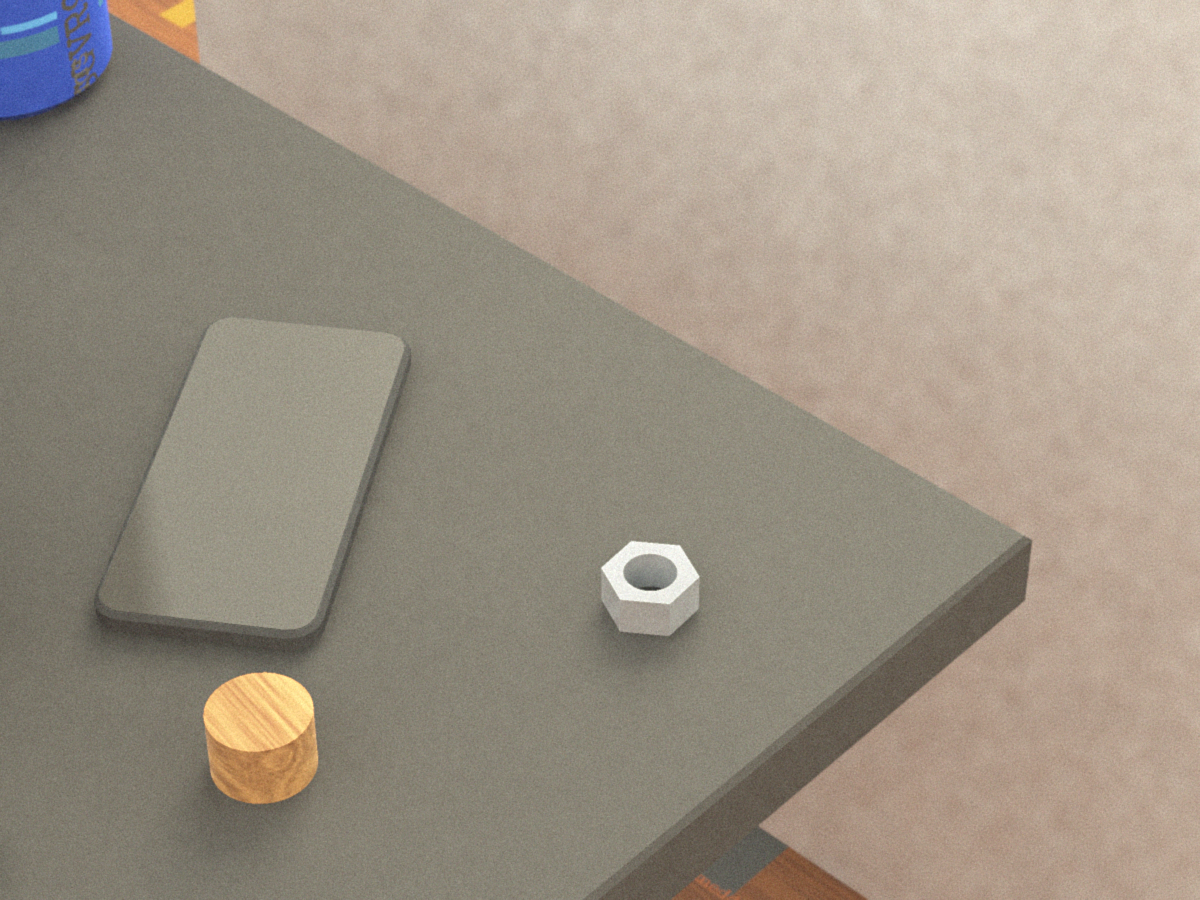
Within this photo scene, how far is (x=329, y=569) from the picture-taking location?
937 mm

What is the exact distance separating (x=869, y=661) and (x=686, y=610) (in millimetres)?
57

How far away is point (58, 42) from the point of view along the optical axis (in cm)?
111.3

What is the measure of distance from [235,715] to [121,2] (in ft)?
5.020

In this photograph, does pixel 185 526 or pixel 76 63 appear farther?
pixel 76 63

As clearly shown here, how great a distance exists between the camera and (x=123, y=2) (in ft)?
7.625

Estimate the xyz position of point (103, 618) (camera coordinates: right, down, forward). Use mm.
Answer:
(-149, 50, 926)

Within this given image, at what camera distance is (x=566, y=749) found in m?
0.892

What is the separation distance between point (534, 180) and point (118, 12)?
854mm

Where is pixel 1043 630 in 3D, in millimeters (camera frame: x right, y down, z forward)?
(207, 84, 1445)

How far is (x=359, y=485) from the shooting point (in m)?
0.966

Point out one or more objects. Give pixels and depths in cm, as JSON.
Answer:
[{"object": "phone", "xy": [256, 485], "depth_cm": 96.6}, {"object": "cylinder", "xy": [261, 738], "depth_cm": 86.6}]

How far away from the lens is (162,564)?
0.939 metres

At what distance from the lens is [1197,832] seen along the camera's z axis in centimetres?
144.0

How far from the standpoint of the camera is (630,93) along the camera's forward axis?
146.1 centimetres

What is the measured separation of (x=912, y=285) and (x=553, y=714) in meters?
0.532

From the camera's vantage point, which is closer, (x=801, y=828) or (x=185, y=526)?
(x=185, y=526)

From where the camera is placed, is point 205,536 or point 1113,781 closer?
point 205,536
